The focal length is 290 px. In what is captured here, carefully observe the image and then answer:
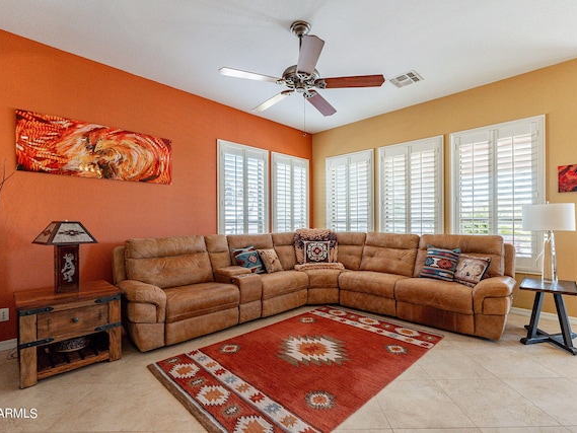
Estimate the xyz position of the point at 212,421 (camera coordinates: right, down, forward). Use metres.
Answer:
(-0.47, 1.26, 1.81)

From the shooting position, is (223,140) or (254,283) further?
(223,140)

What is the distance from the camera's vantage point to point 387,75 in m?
3.64

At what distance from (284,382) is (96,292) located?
1.77m

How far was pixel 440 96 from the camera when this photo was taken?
14.2 feet

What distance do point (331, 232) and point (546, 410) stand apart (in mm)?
3265

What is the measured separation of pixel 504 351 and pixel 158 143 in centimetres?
440

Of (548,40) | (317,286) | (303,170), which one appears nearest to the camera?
(548,40)

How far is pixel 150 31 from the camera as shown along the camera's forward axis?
109 inches

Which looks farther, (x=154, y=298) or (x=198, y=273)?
(x=198, y=273)

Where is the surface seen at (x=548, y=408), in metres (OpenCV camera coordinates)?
(1.68, 1.24, 1.91)

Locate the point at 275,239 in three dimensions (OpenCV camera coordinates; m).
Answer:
(-0.21, 0.37, 4.68)

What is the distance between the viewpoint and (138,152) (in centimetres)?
361

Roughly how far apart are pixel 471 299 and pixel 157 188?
3.83m

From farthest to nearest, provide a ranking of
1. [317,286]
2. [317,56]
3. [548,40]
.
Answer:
[317,286], [548,40], [317,56]

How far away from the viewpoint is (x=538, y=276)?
3.54 metres

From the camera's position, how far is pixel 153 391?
6.96 ft

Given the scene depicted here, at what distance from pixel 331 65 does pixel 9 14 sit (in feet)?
9.86

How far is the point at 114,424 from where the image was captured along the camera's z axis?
178 cm

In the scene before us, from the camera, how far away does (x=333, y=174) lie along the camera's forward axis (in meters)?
5.72

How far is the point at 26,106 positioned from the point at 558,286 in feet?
17.8

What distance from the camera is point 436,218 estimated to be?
14.3 ft

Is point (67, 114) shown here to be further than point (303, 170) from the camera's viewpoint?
No
